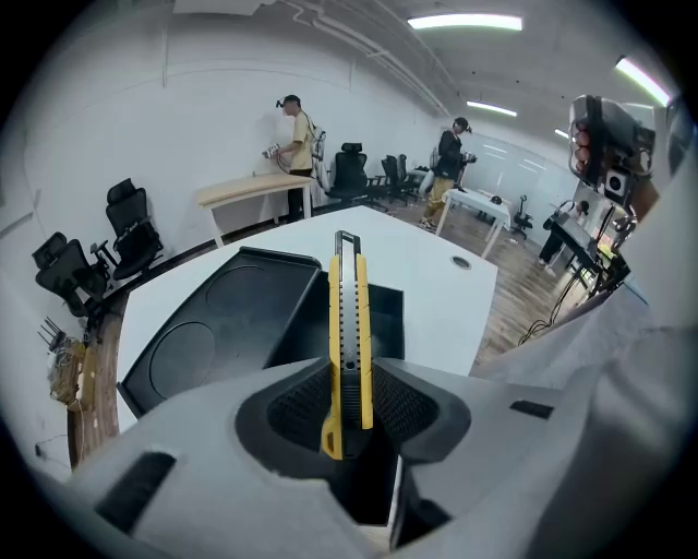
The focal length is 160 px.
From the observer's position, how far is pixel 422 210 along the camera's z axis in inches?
137.79

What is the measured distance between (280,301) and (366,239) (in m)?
0.357

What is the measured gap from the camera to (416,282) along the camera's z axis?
0.342 metres

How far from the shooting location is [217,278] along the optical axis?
0.189 meters

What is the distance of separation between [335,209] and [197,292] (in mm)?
3048

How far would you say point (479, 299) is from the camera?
1.021ft

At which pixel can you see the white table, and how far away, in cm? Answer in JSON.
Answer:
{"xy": [436, 295], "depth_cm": 31.3}

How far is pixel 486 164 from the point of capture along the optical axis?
3473mm

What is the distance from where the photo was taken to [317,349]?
0.688 feet

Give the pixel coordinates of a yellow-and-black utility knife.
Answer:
(347, 339)

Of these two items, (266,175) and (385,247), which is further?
(266,175)

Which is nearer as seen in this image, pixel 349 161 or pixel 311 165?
pixel 311 165

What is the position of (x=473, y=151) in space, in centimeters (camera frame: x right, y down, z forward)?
(374.4, -383.8, 351.8)

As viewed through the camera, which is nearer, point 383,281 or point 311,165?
point 383,281

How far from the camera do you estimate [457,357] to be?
0.211m

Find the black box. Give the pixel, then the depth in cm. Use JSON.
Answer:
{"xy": [252, 323], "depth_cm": 14.8}

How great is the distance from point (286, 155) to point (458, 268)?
2561mm

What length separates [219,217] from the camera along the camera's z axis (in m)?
1.716

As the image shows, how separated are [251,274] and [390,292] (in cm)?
18.9

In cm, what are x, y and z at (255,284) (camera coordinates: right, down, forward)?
(-11.7, 0.8, 18.9)
